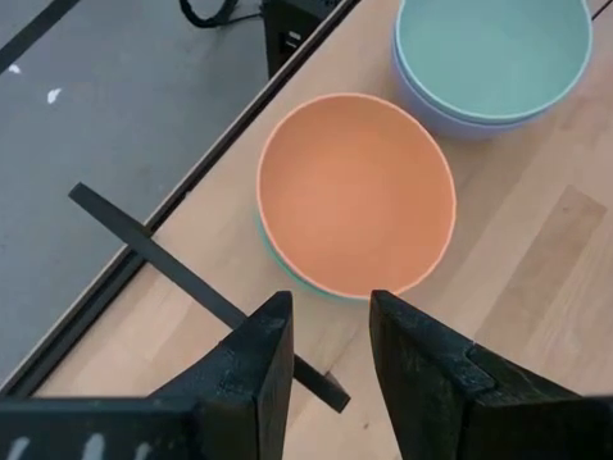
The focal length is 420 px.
For the slowest grab of the pale green bowl at pixel (491, 53), should the gripper parked at the left or right edge of the picture be used?
Left.
If the photo were rotated 360 degrees, which side would the pale green bowl at pixel (491, 53) end up on, left or right?
Right.
